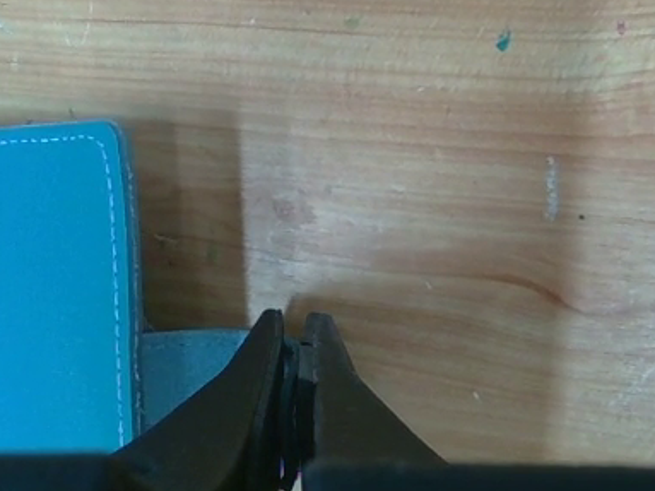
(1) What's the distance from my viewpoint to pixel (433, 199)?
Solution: 6 inches.
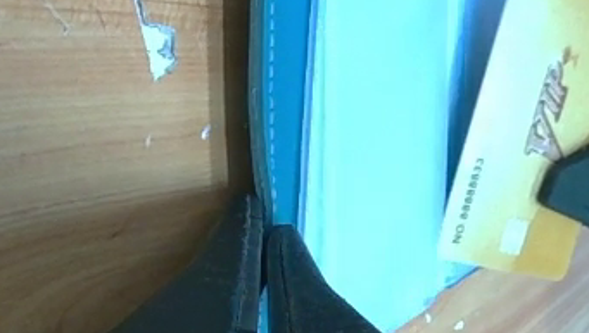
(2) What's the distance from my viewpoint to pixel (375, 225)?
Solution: 7 inches.
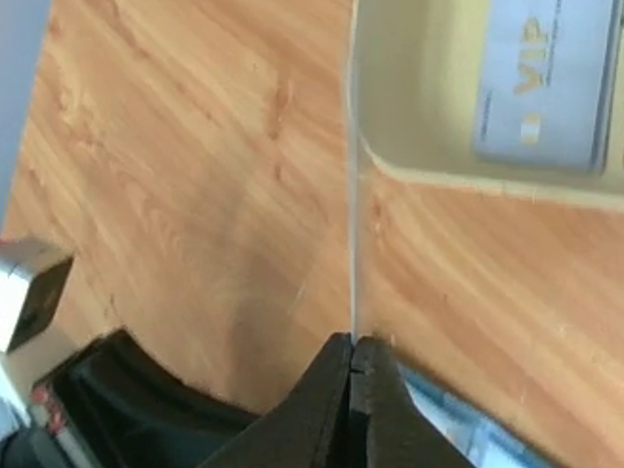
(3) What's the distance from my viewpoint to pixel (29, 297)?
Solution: 14 inches.
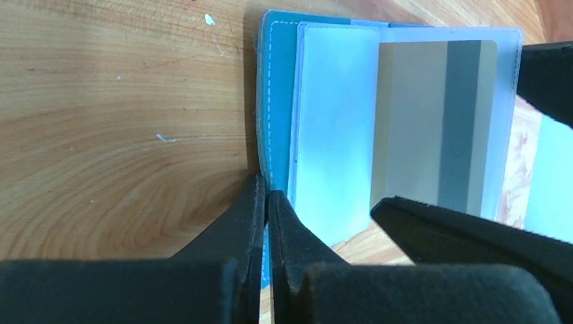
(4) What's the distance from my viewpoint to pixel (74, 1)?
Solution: 4 inches.
